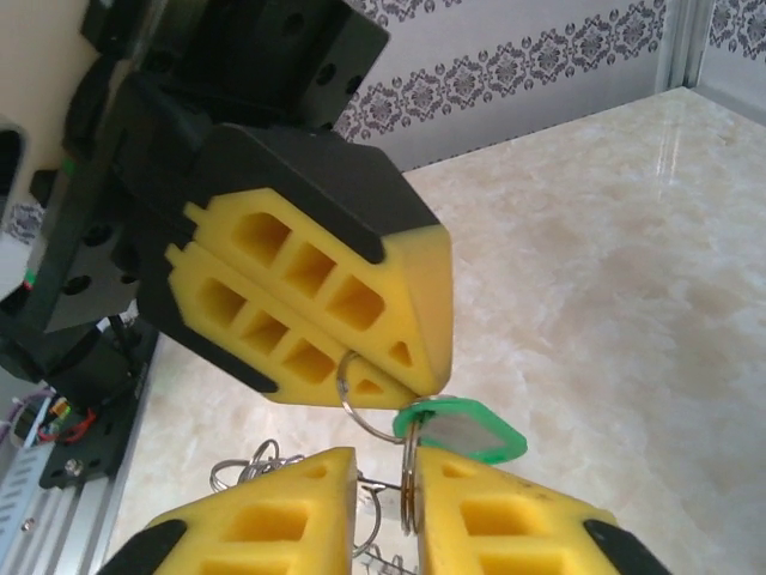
> Where along the depth axis is the green tag at (461, 425), counting from the camera? Round it.
It's about 11 cm away.
> left or right to line up w/ the green tag at (461, 425)?
Going by the photo, right.
